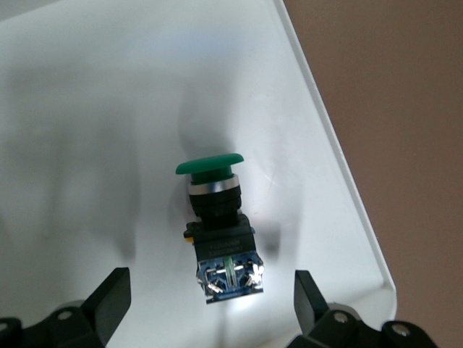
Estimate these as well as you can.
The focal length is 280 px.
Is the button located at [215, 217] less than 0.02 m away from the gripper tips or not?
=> no
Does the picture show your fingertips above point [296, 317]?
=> yes
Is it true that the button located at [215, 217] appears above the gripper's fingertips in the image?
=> yes
